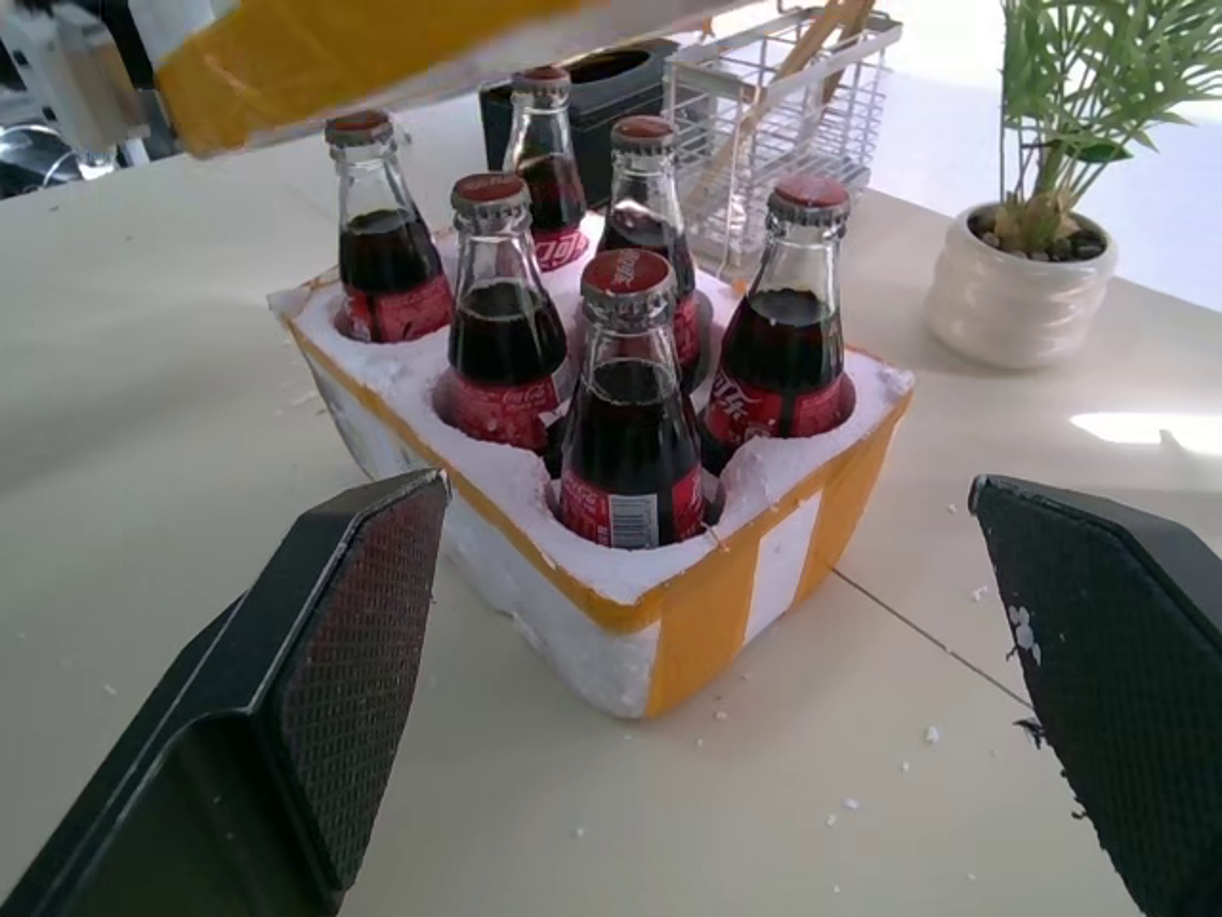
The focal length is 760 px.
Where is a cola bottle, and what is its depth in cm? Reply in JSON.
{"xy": [631, 478], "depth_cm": 24.8}
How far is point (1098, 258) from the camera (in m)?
0.463
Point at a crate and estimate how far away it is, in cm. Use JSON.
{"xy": [638, 629], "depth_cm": 24.5}
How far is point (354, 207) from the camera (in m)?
0.331
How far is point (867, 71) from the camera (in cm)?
58.9
